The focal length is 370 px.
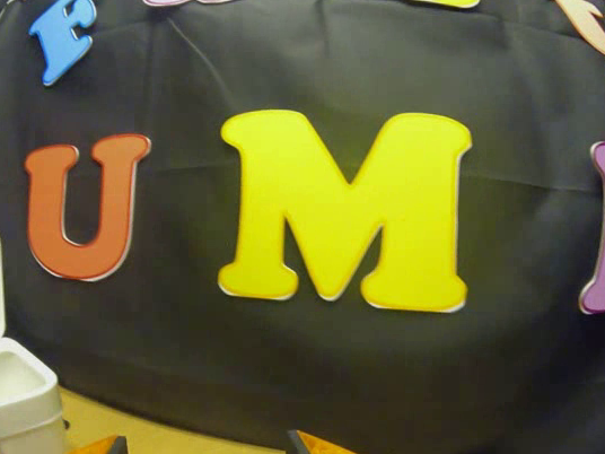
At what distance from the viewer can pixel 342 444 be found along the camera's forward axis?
48.9cm

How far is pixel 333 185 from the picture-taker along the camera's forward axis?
18.68 inches

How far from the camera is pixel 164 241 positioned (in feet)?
1.680

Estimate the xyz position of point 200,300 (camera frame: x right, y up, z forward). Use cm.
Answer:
(-14.8, -12.2, 50.1)

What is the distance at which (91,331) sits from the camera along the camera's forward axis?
0.529 metres

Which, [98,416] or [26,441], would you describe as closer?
[26,441]

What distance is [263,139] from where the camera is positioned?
49.2 centimetres

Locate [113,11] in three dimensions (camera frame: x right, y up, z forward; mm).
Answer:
(-330, 522, 541)

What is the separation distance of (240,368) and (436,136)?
0.468 metres

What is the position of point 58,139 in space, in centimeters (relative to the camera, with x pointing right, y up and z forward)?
(-43.0, 20.4, 53.9)

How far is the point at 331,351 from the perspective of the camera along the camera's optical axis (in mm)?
472

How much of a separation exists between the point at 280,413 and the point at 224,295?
0.234m

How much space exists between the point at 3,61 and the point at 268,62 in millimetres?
572

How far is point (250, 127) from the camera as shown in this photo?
0.496m

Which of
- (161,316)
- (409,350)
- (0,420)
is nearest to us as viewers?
(0,420)

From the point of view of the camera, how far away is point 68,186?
54.2 centimetres

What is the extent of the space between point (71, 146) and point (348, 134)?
47.1cm

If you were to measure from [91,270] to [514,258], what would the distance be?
0.654 meters

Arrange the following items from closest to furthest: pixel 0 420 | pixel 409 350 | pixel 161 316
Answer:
pixel 0 420, pixel 409 350, pixel 161 316

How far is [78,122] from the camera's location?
1.776 feet

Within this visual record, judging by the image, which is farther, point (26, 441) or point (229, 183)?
point (229, 183)

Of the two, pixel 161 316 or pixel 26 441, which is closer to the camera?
pixel 26 441

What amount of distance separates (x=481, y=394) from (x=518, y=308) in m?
0.154
